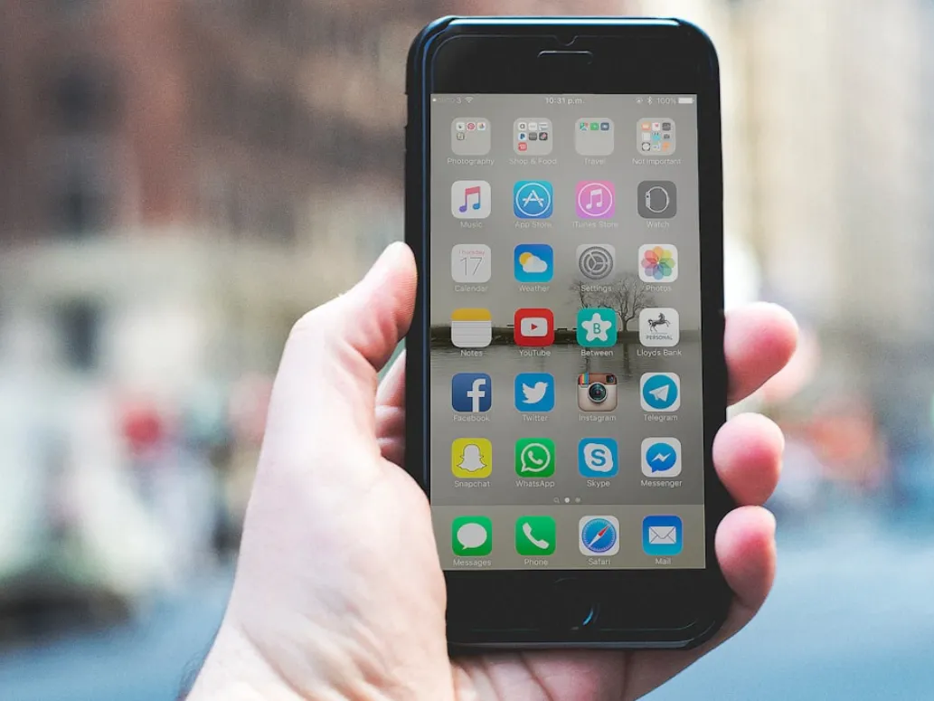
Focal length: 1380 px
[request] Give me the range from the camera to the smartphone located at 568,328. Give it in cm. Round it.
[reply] 34 centimetres, roughly.
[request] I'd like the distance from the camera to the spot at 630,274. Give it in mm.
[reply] I'd say 344 millimetres.
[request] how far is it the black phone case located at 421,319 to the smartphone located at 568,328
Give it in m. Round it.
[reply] ~0.04 metres
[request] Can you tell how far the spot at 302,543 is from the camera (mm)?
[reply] Somewhere near 320 millimetres.
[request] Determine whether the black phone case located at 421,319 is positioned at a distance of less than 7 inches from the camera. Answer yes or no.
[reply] no
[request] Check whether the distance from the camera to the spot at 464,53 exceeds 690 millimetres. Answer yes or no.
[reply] no
